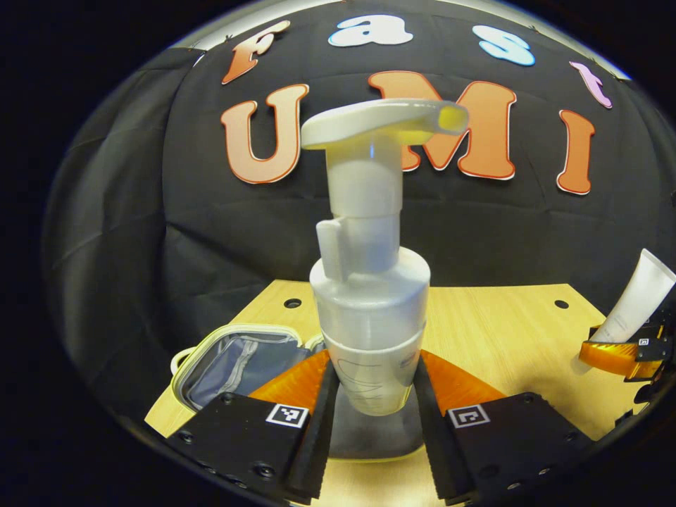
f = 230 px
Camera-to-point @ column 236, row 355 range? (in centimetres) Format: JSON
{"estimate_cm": 41.3}
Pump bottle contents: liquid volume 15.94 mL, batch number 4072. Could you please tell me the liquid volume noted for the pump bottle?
The noted liquid volume for the pump bottle is 15.94 mL.
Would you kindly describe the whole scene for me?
A gripper with black and orange fingers holds a white pump bottle above a light wooden table. A pouch or case with a dark interior lies on the table, and a second gripper with an orange finger is at the right beside a white tube. Behind them, a black cloth backdrop carries colorful letters reading "Fast UMI".
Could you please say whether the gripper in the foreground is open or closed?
The gripper is closed around the white bottle it is holding.
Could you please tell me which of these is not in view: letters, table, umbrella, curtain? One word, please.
Umbrella
